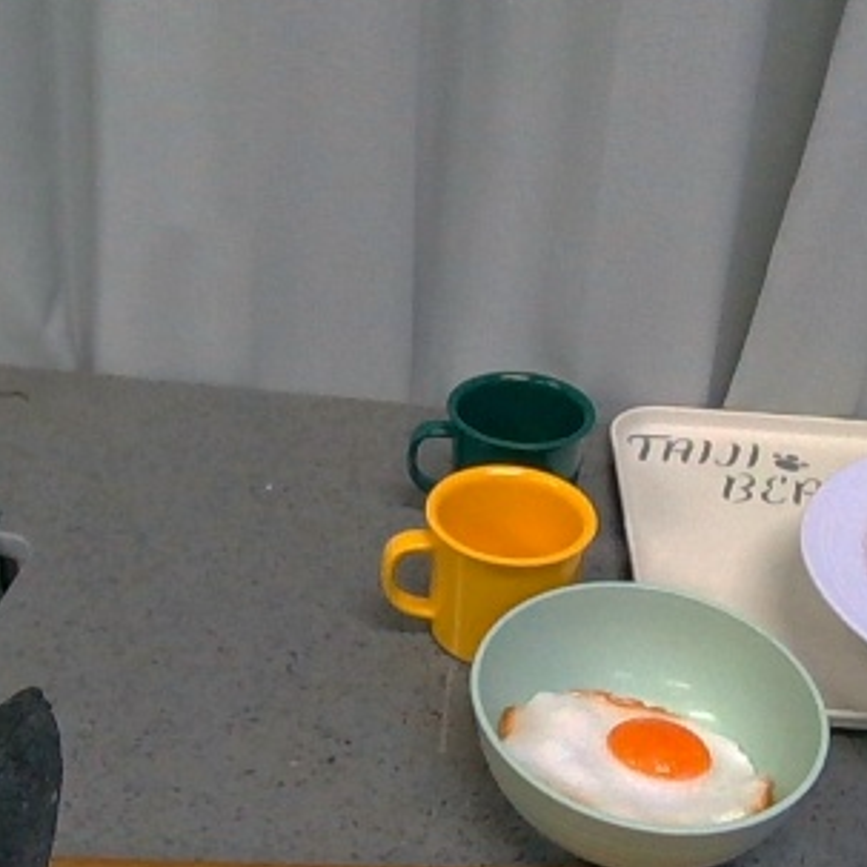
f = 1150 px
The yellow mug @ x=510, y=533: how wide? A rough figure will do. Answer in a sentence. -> Width-wise, the yellow mug @ x=510, y=533 comes in at 4 inches.
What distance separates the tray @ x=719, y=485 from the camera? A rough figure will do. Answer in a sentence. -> The camera is separated from the tray @ x=719, y=485 by 26 inches.
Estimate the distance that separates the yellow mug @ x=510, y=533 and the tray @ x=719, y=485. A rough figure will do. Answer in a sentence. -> Between the yellow mug @ x=510, y=533 and the tray @ x=719, y=485, the distance is 7 inches.
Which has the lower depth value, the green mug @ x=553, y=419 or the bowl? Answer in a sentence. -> Looking at the green mug @ x=553, y=419 and the bowl, what sits nearer the lens is the bowl.
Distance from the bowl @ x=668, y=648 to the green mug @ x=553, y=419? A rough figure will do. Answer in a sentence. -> Taking depth into account, the green mug @ x=553, y=419 and the bowl @ x=668, y=648 are 7 inches apart.
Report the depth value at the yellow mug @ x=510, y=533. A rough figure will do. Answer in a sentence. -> The distance between the lens and the yellow mug @ x=510, y=533 is 21 inches.
